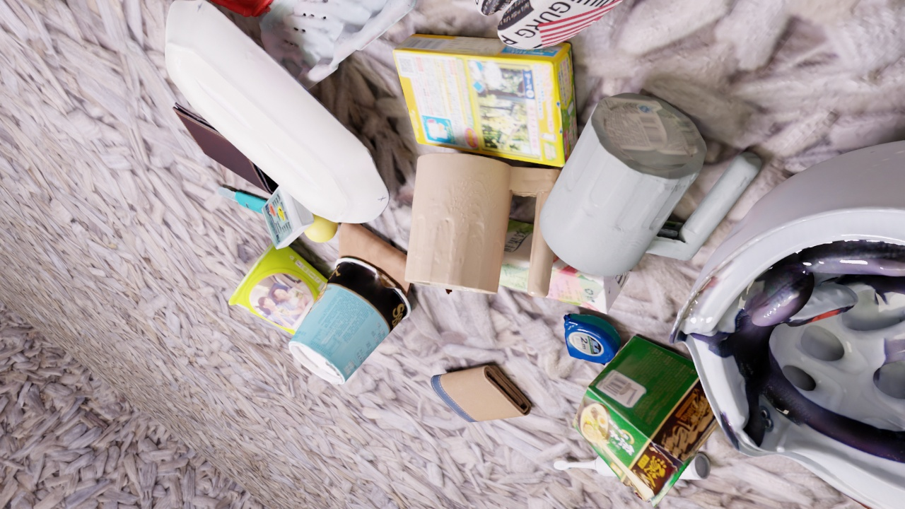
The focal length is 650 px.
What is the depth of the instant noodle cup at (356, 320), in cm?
76.6
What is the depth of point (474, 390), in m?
0.811
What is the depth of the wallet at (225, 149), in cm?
75.4
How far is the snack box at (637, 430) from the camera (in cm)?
59.5
